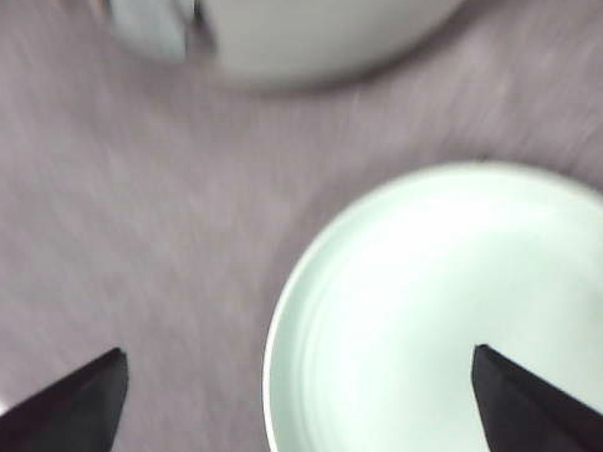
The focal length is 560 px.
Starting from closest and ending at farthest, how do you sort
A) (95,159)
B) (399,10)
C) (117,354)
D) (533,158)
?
(117,354), (399,10), (533,158), (95,159)

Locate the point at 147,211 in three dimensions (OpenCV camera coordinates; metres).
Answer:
(-0.087, -0.008, 0.318)

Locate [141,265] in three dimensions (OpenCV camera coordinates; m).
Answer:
(-0.089, 0.022, 0.311)

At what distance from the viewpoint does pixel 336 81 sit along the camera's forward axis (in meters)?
0.320

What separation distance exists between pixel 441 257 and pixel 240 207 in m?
0.111

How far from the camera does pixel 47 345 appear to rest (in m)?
0.308

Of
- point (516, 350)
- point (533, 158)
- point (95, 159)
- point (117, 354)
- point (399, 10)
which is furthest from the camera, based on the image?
point (95, 159)

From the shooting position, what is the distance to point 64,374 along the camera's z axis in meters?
0.303

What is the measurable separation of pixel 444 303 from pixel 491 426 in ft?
0.592

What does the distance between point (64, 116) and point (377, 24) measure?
0.196 meters

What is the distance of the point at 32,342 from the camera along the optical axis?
1.015 ft

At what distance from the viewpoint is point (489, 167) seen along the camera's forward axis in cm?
27.5

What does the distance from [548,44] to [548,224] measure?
106mm

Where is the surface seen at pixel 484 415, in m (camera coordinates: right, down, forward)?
(0.035, 0.036, 0.107)

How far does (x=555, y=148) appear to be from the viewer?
29.8cm

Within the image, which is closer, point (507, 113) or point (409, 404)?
point (409, 404)

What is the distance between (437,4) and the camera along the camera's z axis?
261 millimetres

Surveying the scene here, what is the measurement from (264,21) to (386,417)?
0.628 ft

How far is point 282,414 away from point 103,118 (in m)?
0.199

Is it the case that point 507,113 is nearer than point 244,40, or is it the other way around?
point 244,40

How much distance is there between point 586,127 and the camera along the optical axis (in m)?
0.298

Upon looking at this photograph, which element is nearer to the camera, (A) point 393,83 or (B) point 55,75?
(A) point 393,83

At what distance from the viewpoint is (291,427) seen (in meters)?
0.268
